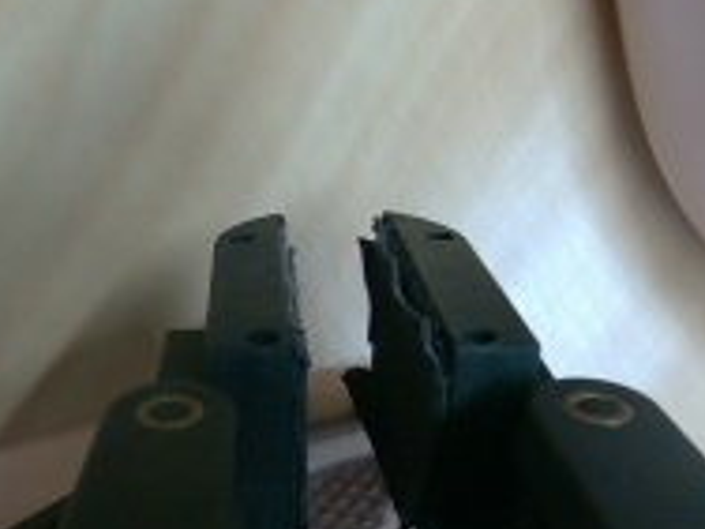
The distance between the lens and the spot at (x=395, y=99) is 0.139 metres.
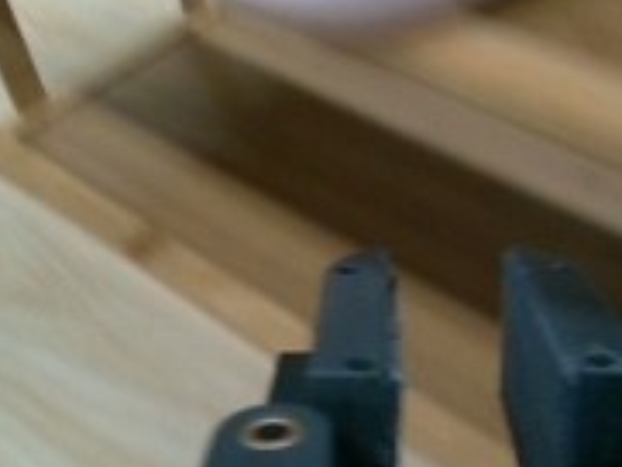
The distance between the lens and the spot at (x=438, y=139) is 0.445 metres.
